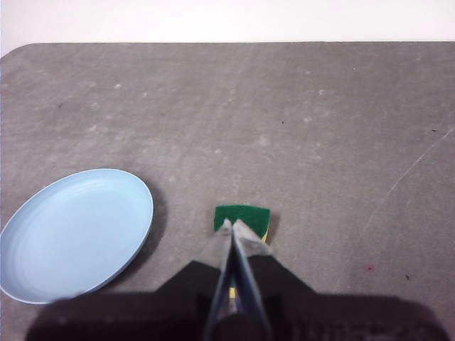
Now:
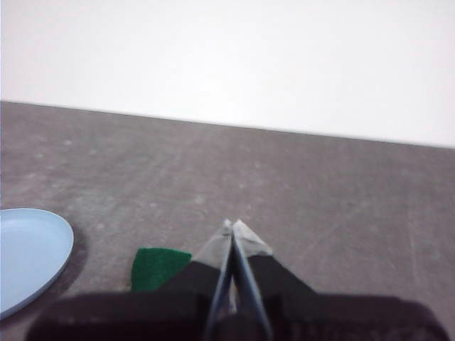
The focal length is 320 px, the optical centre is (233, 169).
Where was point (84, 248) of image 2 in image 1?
[162, 203]
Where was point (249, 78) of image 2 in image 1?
out of view
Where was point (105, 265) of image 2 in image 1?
[186, 220]
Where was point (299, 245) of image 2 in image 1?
[380, 186]
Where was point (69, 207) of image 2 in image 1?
[137, 161]
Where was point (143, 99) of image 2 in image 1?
[183, 22]
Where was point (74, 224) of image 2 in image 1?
[147, 179]
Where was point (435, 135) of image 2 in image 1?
out of view
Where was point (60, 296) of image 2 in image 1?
[153, 253]
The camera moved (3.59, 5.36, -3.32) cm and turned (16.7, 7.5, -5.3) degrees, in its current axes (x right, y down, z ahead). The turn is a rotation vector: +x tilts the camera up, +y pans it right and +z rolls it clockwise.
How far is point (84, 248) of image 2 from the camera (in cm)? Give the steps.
Match in image 1: (162, 203)
Lens distortion: small
Without the rotation = (162, 203) rotated by (-16.7, -7.5, 5.3) degrees = (101, 297)
Parallax in y = 297 - 248 = 49 px
Pixels from centre = 297 - 169 = 128 px
Depth = (focal length · move down - pixels from centre · move ahead) / parallax = (320 · 5.36 - 128 · (-3.32)) / 49 = (1715.2 - (-424.96)) / 49 = 2140.16 / 49 = 43.7 cm
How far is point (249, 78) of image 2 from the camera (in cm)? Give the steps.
Match in image 1: out of view, so can't triangulate
Depth ≈ 76.7 cm
